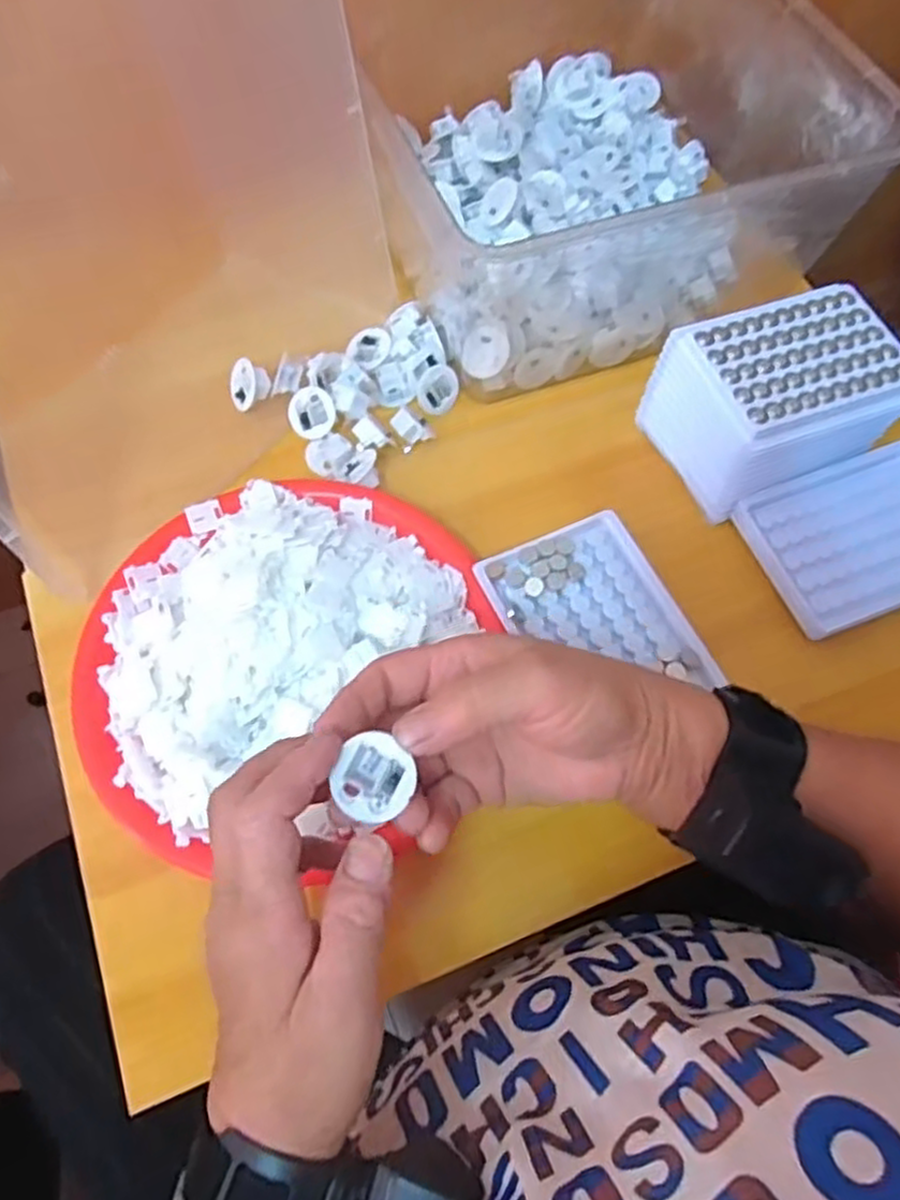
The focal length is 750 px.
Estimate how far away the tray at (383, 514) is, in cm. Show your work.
Opposite edges: (97, 800), (433, 519)
Actual size: about 24.0 cm
Size in pixels = sqrt((433 - 97)^2 + (800 - 519)^2) = 438 px
Depth = focal length * actual size / size in pixels = 750 * 24.0 / 438 = 41.1 cm
